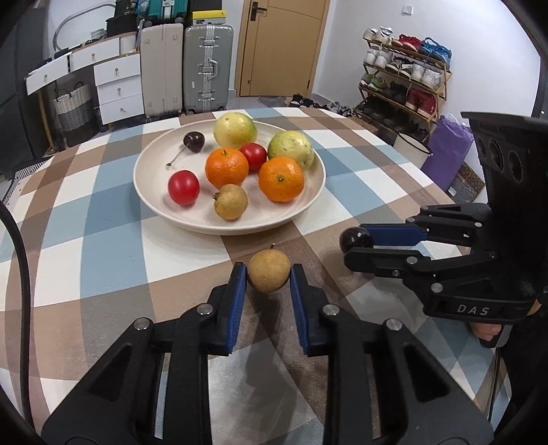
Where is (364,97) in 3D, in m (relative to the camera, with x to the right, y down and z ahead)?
(0.898, -1.102, 1.607)

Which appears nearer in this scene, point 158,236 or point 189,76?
point 158,236

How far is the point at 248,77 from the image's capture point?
1.998 m

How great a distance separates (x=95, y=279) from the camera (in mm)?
132

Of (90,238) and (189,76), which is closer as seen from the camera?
(90,238)

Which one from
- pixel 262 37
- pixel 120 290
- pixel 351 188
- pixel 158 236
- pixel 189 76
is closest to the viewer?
pixel 120 290

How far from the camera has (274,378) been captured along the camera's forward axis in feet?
0.359

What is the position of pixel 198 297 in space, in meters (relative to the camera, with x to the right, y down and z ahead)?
(-0.053, 0.063, 0.145)

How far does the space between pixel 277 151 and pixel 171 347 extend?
210 mm

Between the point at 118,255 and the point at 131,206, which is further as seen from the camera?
the point at 131,206

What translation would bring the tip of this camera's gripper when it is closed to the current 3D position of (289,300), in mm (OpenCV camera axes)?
(17, 32, 24)

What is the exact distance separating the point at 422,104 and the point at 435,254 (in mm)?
1516

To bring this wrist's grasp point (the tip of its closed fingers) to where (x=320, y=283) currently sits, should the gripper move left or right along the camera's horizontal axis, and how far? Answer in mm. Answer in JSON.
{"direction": "right", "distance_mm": 44}

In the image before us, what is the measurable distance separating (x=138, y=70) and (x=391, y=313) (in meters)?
1.875

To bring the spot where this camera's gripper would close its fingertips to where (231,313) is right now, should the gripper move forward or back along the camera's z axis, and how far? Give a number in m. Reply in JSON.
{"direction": "back", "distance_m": 0.052}

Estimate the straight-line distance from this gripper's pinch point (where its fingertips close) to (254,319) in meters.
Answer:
0.043

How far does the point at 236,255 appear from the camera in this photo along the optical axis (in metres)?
0.178

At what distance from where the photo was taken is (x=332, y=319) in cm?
7.0

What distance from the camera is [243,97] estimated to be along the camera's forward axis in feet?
7.002

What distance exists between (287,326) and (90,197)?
0.266 meters

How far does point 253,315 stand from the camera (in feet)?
0.464

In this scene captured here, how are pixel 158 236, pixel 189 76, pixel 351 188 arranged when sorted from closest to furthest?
1. pixel 158 236
2. pixel 351 188
3. pixel 189 76

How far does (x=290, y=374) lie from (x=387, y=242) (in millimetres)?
134

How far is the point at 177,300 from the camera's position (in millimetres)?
140

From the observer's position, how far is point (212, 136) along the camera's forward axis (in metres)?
0.299

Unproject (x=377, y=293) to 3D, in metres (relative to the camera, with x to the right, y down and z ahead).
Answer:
(0.099, 0.071, 0.164)

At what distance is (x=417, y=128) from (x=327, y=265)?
175.8 cm
